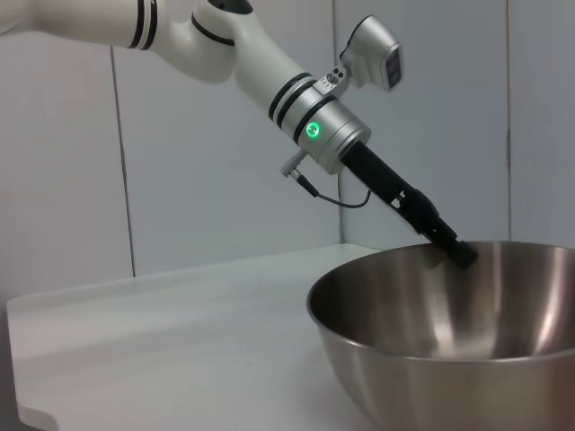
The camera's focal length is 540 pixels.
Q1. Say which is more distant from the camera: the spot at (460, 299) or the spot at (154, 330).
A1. spot at (154, 330)

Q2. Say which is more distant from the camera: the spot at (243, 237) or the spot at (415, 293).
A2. spot at (243, 237)

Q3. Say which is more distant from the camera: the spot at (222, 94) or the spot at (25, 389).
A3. spot at (222, 94)

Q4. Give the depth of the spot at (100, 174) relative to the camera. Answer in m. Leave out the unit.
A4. 0.868

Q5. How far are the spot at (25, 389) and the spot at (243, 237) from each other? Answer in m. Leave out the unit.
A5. 0.540

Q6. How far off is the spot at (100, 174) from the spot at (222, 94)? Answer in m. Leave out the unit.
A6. 0.250

